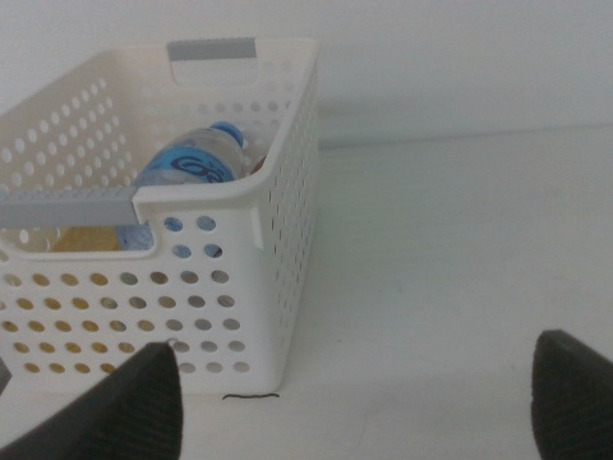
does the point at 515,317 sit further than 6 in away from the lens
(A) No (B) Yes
B
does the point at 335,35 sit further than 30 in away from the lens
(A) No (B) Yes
A
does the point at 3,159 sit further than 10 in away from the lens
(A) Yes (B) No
A
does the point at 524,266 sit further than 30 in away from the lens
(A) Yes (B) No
B
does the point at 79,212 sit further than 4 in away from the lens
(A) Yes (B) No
A
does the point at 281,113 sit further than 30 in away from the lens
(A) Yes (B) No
B
